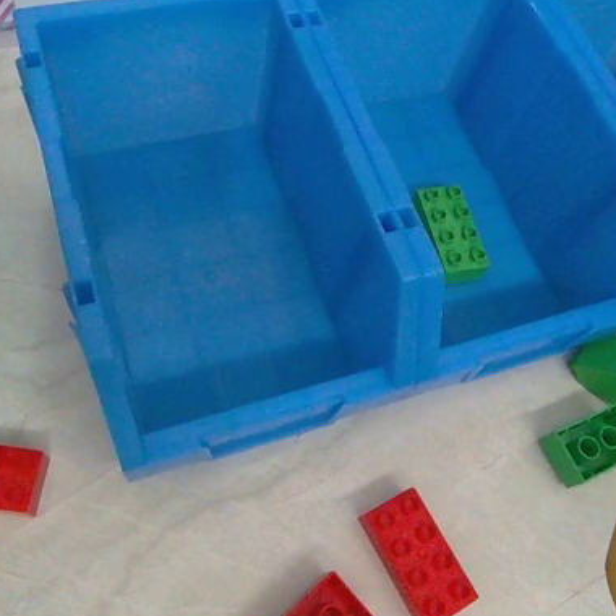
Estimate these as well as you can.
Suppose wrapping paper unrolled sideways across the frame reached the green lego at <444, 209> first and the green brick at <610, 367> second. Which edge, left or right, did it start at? left
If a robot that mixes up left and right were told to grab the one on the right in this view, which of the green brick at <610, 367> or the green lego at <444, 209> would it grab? the green lego
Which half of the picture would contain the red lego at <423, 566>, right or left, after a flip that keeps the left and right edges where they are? right
